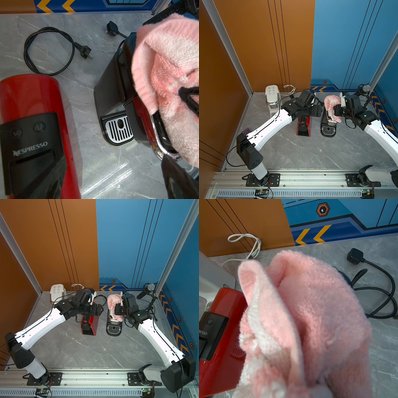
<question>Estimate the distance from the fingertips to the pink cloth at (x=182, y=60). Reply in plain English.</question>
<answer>My estimate: 11.6 cm.</answer>
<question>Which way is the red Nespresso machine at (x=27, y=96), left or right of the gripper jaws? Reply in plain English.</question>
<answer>Left, judging by the image.</answer>
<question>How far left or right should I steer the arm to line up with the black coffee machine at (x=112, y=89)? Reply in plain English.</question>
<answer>That's 0.5 cm to the left.</answer>
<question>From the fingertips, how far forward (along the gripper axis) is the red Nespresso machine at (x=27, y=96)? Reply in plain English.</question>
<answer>6.5 cm.</answer>
